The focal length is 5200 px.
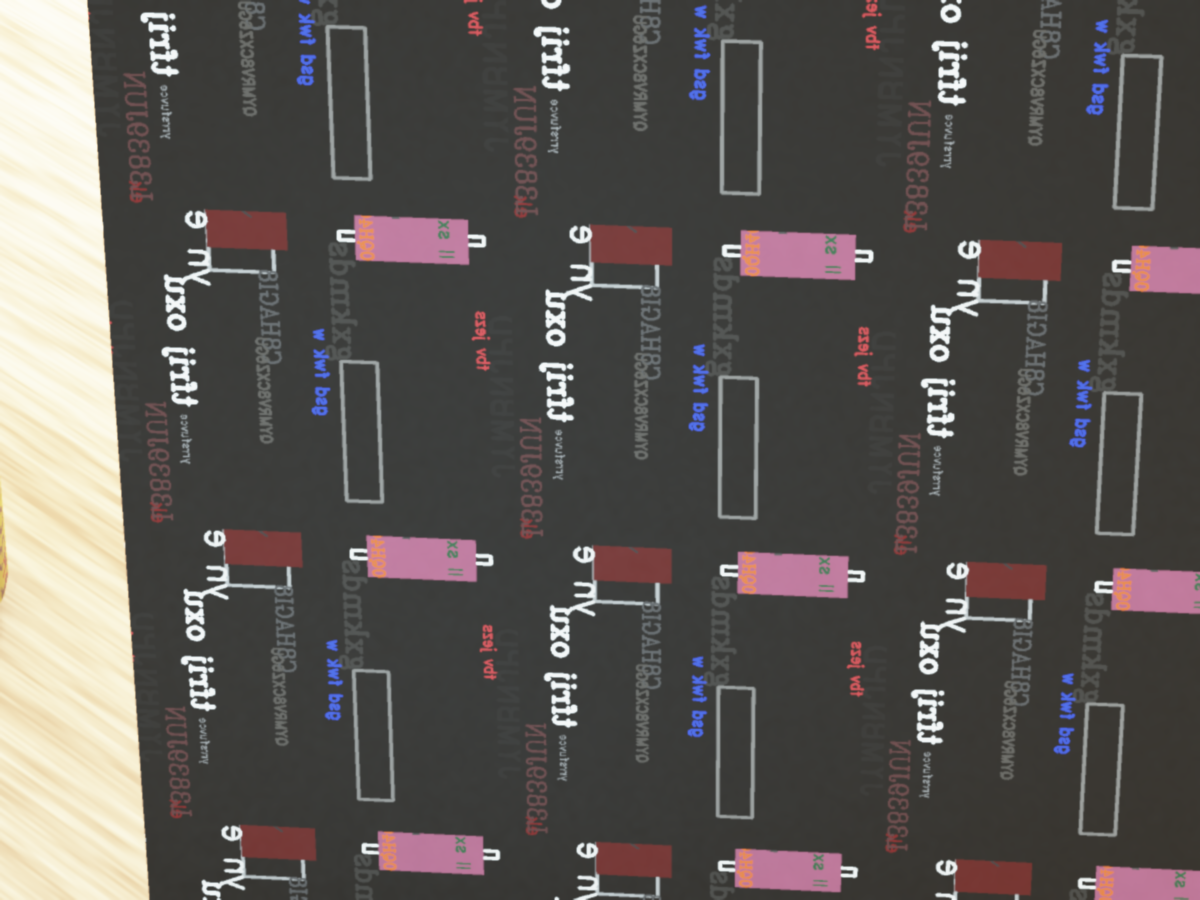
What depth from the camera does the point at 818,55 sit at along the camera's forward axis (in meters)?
0.70

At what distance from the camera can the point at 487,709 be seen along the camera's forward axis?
0.77 metres

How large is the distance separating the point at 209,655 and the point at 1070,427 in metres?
0.13

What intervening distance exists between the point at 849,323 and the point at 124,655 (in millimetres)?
272

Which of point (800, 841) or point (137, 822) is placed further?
point (137, 822)

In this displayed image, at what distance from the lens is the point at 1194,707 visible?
75.6 centimetres

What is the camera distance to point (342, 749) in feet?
2.54

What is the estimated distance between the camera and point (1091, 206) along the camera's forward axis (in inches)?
28.01

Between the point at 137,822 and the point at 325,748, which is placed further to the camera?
the point at 137,822

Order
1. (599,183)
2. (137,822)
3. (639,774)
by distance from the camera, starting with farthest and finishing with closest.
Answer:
(137,822) → (639,774) → (599,183)

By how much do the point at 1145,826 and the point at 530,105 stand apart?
148 millimetres

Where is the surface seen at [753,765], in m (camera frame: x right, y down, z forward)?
(0.023, 0.047, 0.769)

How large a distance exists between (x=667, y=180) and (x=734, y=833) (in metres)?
0.11

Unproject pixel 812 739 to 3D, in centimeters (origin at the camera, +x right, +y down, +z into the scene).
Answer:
(3.1, 4.3, 76.5)

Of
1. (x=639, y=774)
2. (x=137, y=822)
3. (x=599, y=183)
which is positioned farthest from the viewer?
(x=137, y=822)

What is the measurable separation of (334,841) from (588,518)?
0.07 m

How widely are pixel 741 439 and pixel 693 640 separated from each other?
1.41 inches

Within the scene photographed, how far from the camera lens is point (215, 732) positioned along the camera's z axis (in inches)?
30.48

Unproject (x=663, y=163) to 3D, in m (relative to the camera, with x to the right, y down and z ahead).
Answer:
(0.009, -0.039, 0.714)

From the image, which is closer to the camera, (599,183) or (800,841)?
(599,183)

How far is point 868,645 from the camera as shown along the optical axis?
75.5 centimetres

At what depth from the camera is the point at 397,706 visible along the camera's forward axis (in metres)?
0.77

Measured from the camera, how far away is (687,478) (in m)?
0.74
